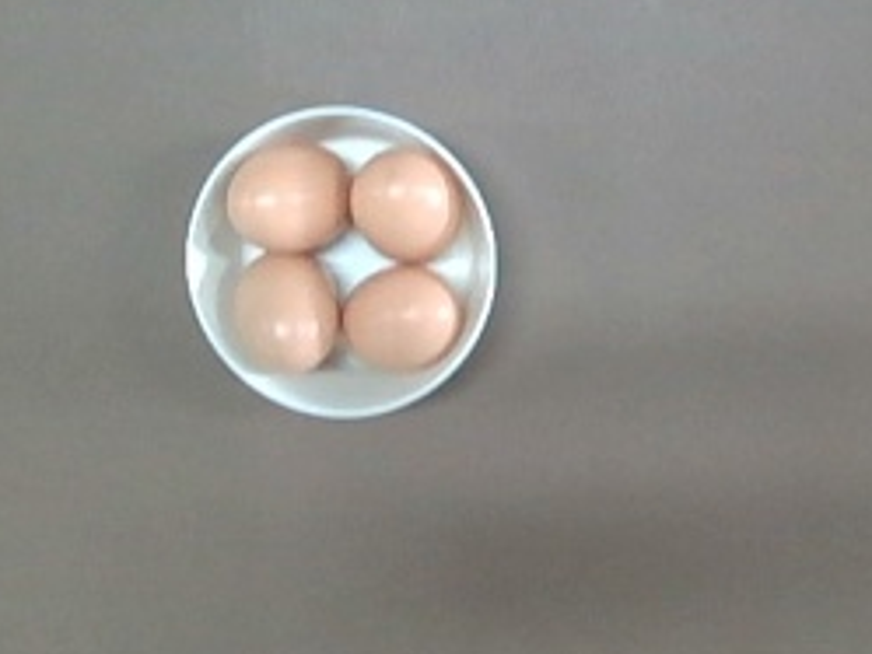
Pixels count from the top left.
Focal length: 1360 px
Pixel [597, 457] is 0 mm above the table.
